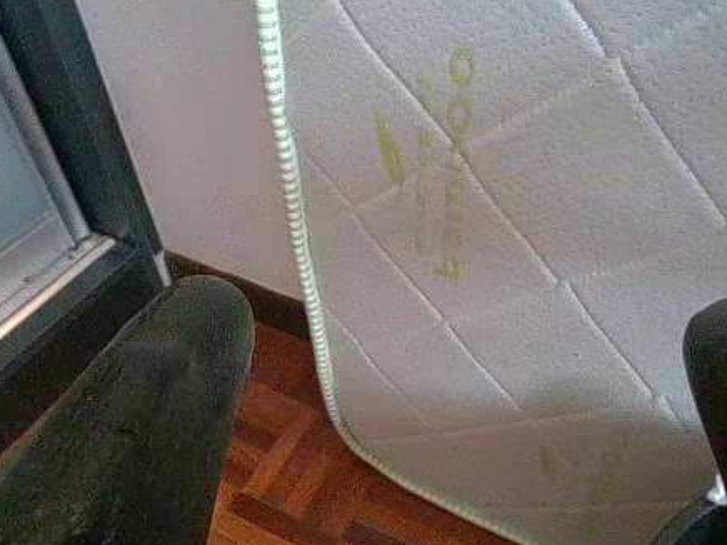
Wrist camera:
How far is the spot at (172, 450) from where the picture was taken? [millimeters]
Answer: 73
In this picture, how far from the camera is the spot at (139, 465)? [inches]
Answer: 2.6
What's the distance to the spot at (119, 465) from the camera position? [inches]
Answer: 2.5
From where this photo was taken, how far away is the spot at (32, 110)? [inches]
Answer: 29.5
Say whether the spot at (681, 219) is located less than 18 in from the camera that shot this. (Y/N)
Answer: Y
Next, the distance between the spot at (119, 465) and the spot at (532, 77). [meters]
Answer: 0.302
